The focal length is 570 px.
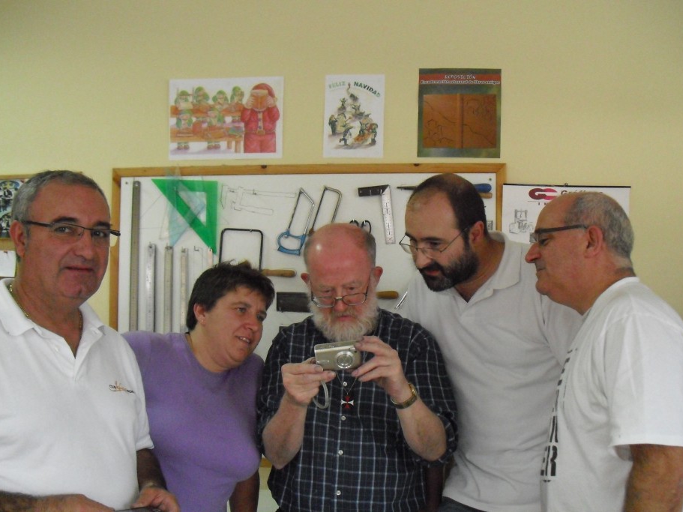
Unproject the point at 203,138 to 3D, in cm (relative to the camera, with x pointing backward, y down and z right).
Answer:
(-288, -60, -70)

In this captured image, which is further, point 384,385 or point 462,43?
point 462,43

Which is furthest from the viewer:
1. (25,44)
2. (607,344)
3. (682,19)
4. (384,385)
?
(25,44)

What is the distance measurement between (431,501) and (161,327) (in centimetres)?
157

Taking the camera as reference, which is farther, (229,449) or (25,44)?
(25,44)

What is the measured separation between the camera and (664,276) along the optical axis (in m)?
2.57

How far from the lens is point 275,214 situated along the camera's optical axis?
9.19 feet

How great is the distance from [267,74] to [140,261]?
1.14 m

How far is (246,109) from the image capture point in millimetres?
2834

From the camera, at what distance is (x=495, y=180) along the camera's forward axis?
8.66 feet

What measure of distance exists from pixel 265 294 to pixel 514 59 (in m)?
1.64

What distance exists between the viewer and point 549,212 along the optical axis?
1.59 metres

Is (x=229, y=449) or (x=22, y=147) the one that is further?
(x=22, y=147)

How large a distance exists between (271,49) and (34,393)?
2.04 meters

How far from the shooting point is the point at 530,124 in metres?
2.65

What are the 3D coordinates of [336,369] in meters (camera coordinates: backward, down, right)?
(-1.61, 0.32, -0.01)

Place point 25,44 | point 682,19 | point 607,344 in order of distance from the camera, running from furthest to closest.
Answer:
point 25,44
point 682,19
point 607,344

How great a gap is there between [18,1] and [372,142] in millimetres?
2075

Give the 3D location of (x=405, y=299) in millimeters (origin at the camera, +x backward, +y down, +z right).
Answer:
(-2292, 176, 258)

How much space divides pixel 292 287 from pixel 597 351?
167cm

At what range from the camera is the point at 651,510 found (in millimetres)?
1198

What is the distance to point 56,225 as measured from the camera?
1.49 m

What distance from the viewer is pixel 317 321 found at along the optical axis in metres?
1.95
